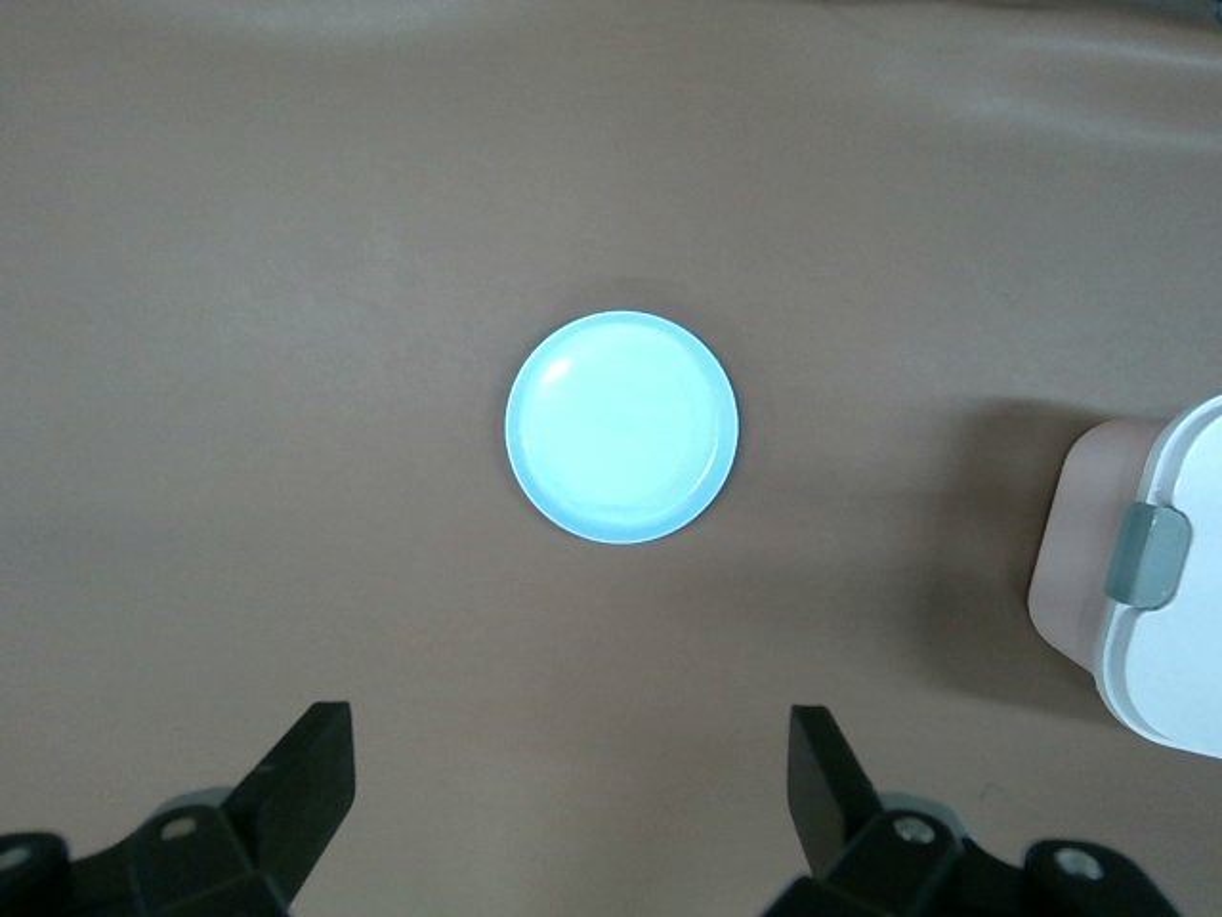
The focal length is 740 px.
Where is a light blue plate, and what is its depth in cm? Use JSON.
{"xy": [621, 426], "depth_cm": 60.5}
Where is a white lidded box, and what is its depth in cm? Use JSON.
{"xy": [1165, 612], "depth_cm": 46.7}
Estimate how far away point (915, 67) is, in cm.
58.2
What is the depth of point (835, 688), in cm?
63.2
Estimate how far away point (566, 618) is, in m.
0.626
